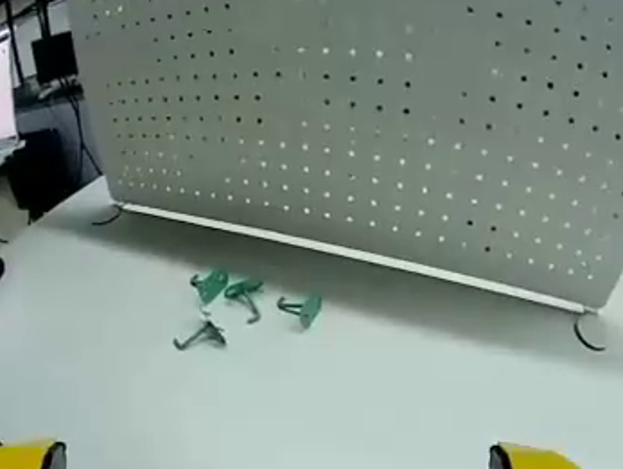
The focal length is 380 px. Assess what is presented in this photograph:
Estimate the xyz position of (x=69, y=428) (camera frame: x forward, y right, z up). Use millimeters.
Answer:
(246, -207, -165)

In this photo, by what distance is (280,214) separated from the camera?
455 millimetres

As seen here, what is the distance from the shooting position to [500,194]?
339 mm

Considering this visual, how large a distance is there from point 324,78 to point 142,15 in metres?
0.236

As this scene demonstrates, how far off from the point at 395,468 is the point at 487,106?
0.305 metres

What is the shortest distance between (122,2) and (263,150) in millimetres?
264

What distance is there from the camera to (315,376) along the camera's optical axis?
30.6 centimetres

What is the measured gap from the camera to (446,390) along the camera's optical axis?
289mm

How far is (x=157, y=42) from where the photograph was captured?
381 mm

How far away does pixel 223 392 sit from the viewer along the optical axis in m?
0.291

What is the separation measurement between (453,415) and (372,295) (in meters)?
0.157

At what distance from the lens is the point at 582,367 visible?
0.962ft

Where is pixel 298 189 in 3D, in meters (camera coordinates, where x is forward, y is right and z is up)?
(0.426, -0.014, 0.051)

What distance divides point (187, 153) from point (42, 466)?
43.1 cm

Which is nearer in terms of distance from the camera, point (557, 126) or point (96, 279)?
point (557, 126)

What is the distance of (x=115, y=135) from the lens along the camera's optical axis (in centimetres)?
48.5

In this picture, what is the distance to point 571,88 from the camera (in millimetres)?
258

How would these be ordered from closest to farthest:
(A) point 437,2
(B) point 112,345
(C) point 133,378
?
(A) point 437,2, (C) point 133,378, (B) point 112,345

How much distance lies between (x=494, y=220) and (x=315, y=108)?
0.693 feet

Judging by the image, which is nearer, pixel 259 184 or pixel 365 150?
pixel 365 150

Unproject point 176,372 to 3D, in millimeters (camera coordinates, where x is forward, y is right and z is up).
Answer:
(306, -119, -122)

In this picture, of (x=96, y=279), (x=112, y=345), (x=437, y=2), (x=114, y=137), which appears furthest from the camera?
(x=114, y=137)

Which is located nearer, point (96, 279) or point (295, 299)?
point (295, 299)
